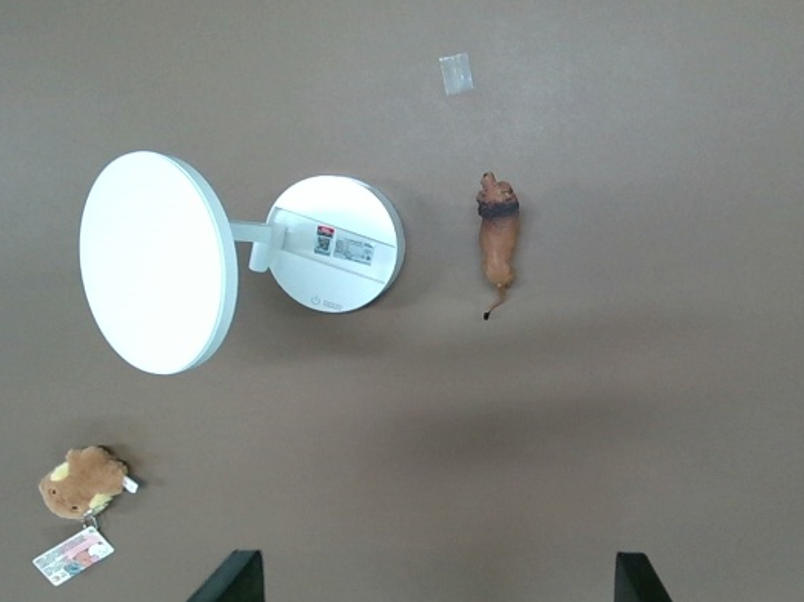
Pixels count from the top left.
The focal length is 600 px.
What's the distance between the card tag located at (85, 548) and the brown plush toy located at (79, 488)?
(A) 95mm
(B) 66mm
A
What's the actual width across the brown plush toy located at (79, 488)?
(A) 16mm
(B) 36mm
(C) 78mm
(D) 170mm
C
